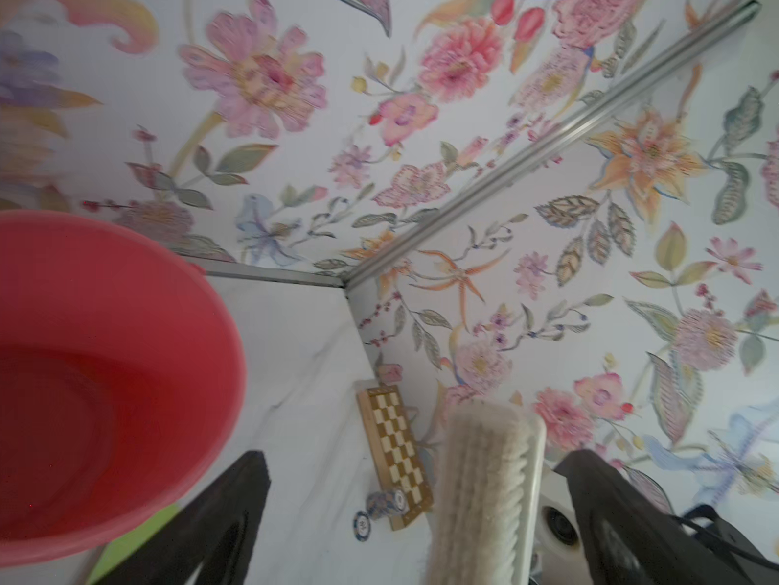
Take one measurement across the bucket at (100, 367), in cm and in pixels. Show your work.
Actual span ~ 20.7 cm
Edge pixels: (99, 222), (99, 544)
Span in pixels = 544 - 222 = 322 px
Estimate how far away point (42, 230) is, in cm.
23.4
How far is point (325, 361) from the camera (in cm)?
65.6
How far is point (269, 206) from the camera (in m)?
0.547
